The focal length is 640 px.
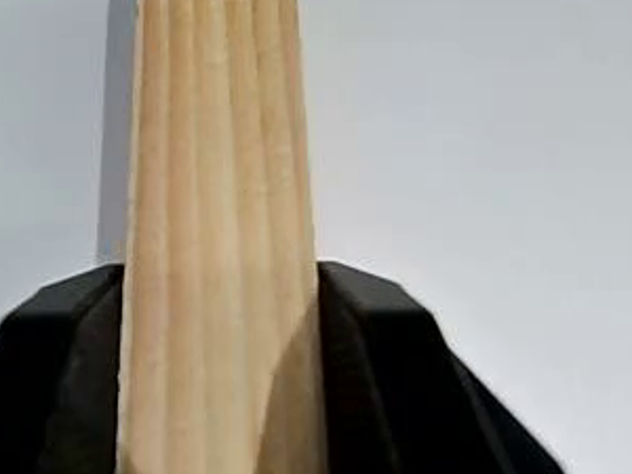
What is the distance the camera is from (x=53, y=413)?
6.3 centimetres

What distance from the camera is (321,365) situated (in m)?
0.089

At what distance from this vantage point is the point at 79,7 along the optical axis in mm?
151

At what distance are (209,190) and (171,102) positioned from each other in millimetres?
18

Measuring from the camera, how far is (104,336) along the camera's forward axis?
83mm

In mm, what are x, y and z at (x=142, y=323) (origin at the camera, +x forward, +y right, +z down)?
(87, -24, 12)

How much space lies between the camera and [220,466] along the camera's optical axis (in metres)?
0.081

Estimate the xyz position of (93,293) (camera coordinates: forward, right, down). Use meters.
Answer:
(0.083, -0.030, 0.008)

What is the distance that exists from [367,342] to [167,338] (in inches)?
1.15

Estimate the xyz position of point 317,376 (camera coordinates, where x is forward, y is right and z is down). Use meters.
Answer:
(0.088, 0.000, 0.019)

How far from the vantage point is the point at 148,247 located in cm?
9.3

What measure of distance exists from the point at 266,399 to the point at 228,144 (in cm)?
4.1

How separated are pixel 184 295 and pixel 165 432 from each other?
0.062ft

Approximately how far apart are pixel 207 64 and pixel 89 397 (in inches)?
2.38

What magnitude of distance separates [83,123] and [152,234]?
0.059 metres

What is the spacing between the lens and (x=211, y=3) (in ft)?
0.371

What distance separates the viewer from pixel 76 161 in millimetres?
136

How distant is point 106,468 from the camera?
0.078 m
